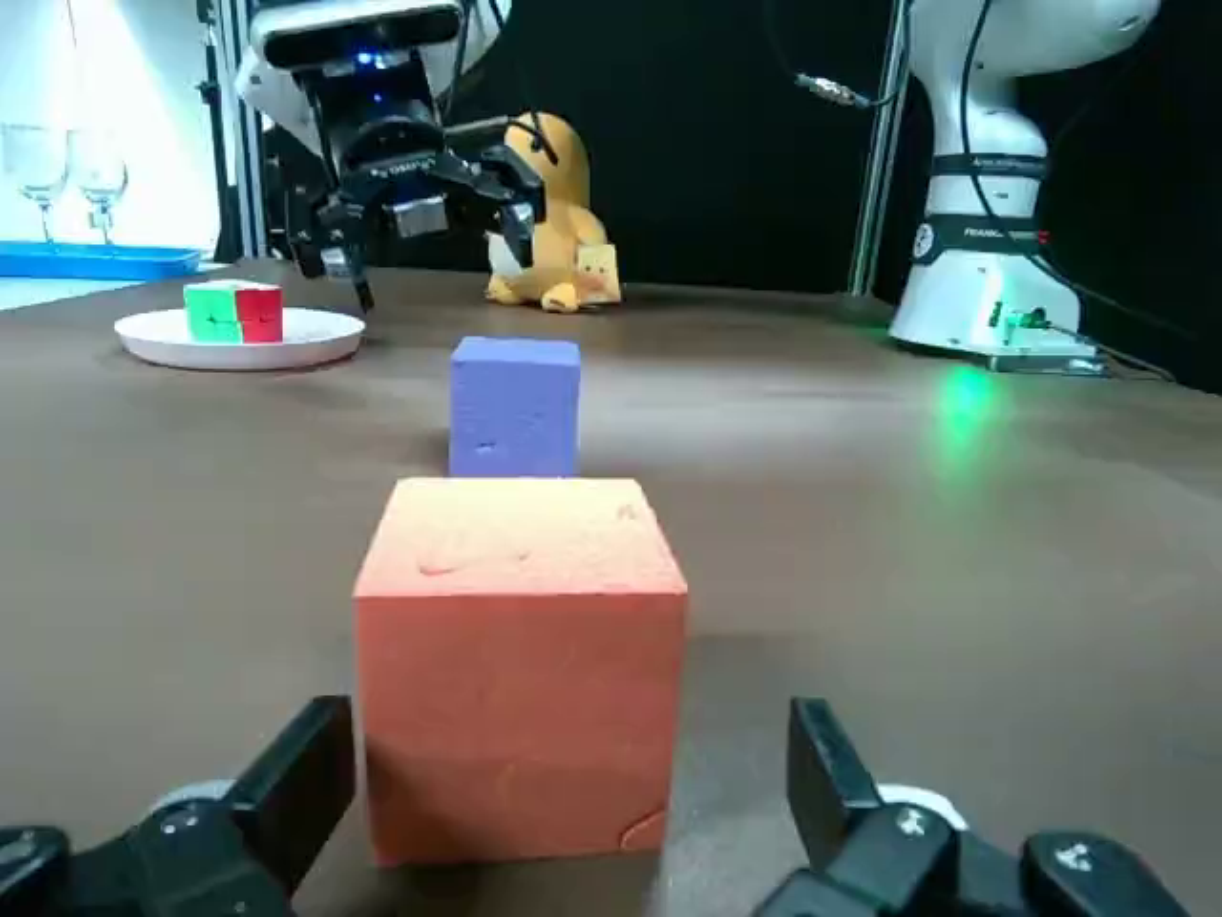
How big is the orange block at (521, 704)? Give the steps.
Real size: about 8.3 cm
Edge pixels: (521, 480), (521, 856)
Size in pixels = 856 - 480 = 376 px
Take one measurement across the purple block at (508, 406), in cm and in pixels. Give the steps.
Real size: about 5.8 cm
Edge pixels: (451, 406), (577, 406)
Size in pixels = 577 - 451 = 126 px
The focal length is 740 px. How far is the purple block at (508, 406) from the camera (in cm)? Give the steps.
Depth = focal length * real size / size in pixels = 740 * 5.8 / 126 = 34.1 cm
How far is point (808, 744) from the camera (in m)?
0.122
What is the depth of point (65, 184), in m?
1.133
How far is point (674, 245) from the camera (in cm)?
143.0
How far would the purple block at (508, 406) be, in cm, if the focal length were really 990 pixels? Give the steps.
Depth = focal length * real size / size in pixels = 990 * 5.8 / 126 = 45.6 cm
